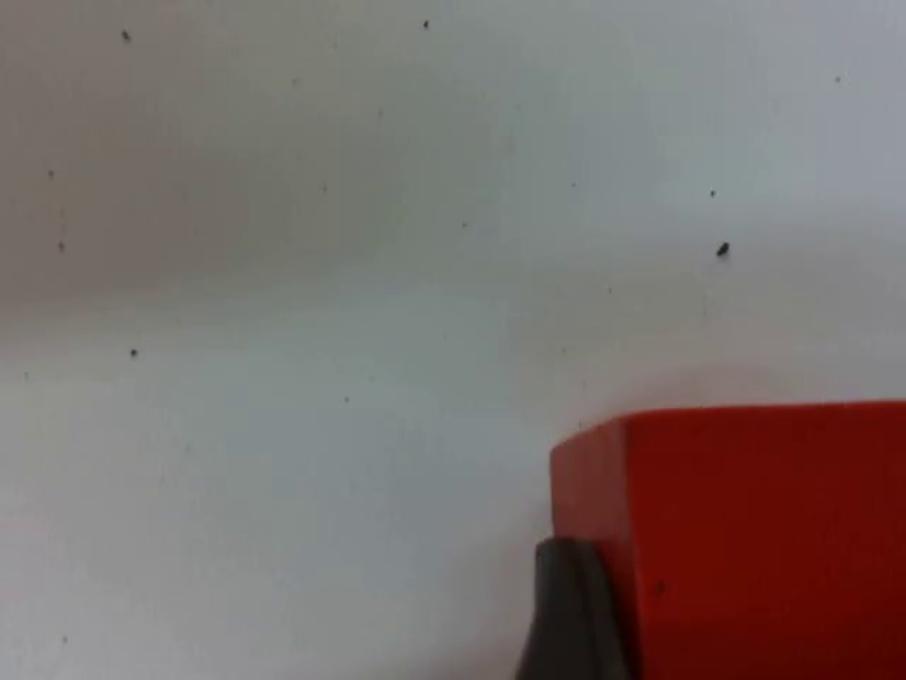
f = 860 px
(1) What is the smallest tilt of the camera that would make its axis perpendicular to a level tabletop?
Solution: 18°
